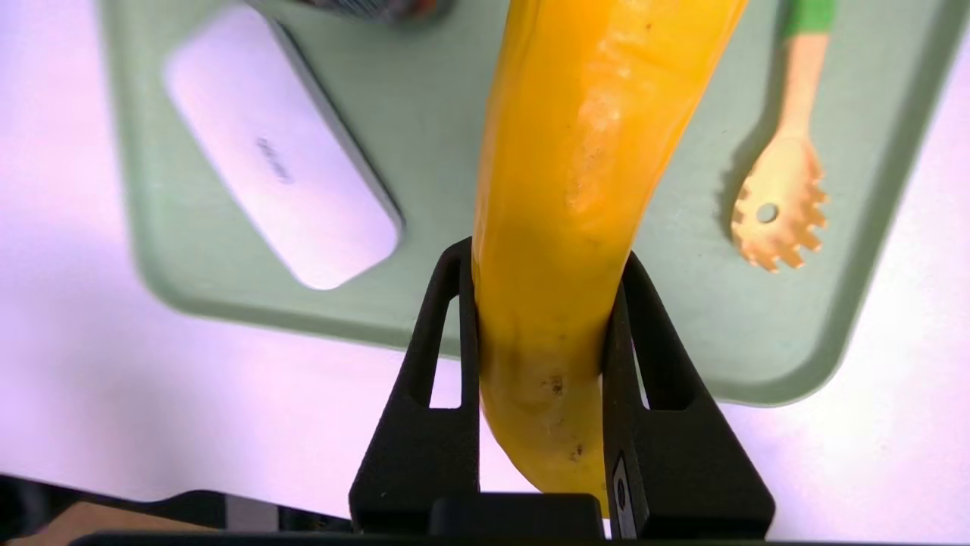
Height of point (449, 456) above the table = 19 centimeters.
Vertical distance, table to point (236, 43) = 3 centimeters.
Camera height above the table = 25 centimeters.
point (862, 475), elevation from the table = 0 centimeters.
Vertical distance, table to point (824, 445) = 0 centimeters.
